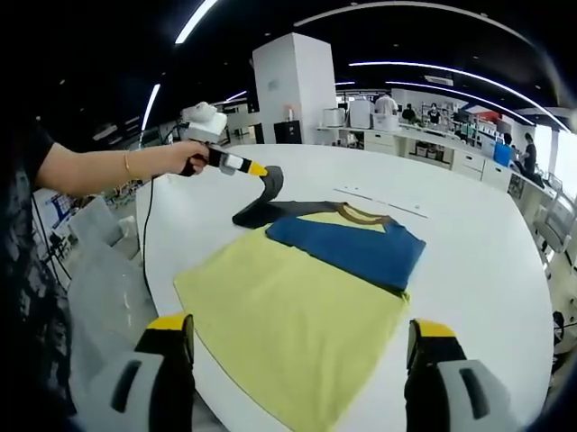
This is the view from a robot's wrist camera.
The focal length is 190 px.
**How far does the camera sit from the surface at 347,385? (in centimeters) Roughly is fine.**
16 cm

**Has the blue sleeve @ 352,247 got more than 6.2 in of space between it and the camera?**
Yes

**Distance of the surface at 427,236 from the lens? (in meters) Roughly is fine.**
0.35 m

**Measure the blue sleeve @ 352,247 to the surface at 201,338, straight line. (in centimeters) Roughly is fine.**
30 cm

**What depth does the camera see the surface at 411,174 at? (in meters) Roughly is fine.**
0.67 m

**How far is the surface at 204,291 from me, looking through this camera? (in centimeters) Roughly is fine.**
30 cm

